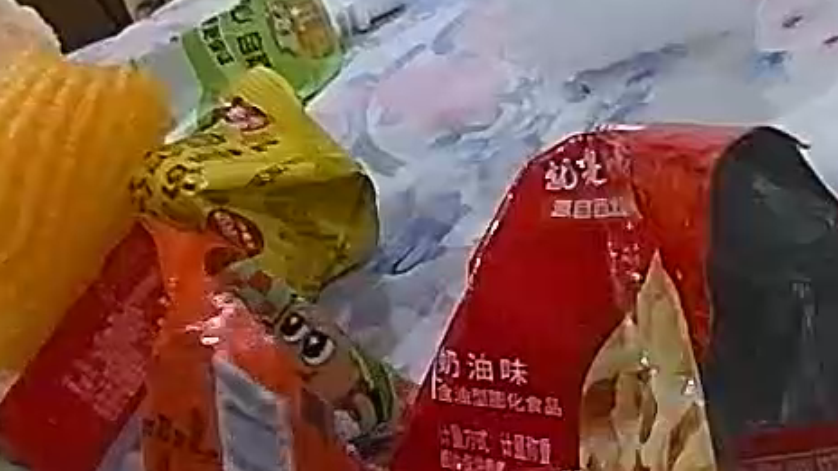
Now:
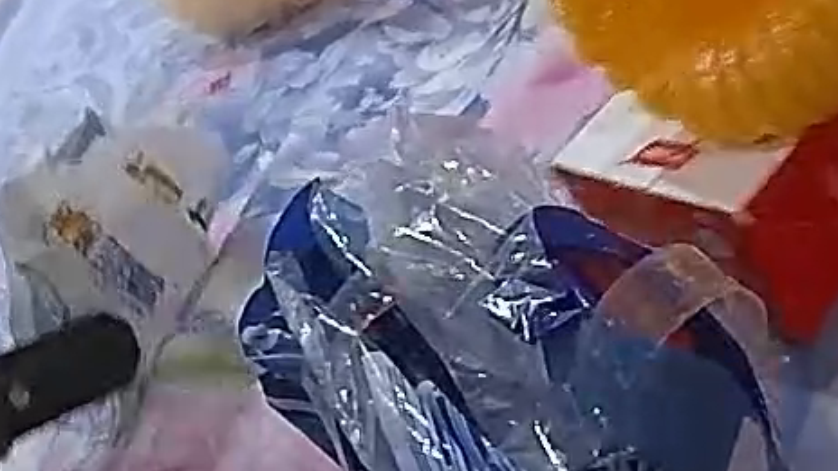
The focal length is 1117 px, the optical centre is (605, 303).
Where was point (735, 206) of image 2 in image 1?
out of view
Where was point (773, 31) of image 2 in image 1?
out of view
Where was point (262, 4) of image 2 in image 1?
out of view
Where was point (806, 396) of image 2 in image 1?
out of view
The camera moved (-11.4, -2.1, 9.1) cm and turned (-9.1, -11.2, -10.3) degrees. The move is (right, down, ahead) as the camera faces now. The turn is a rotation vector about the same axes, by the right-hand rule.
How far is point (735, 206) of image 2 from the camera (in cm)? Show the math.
In image 1: out of view, so can't triangulate
Estimated depth ≈ 16.4 cm
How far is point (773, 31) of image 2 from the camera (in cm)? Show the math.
In image 1: out of view, so can't triangulate
Estimated depth ≈ 14.8 cm
